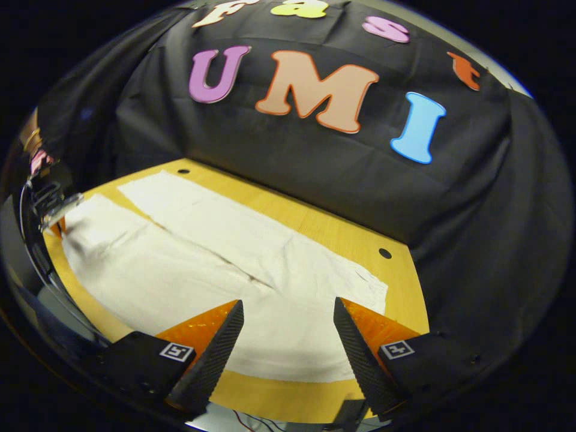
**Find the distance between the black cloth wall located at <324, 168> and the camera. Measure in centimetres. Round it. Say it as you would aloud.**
Sixty-seven centimetres

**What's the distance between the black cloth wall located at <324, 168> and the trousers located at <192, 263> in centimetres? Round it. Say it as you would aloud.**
Fifty-six centimetres

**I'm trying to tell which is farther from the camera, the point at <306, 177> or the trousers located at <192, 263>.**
The point at <306, 177>

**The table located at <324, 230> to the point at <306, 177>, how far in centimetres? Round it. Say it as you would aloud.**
Twenty-five centimetres

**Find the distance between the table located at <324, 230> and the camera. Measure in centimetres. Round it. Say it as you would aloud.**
Fifty-nine centimetres

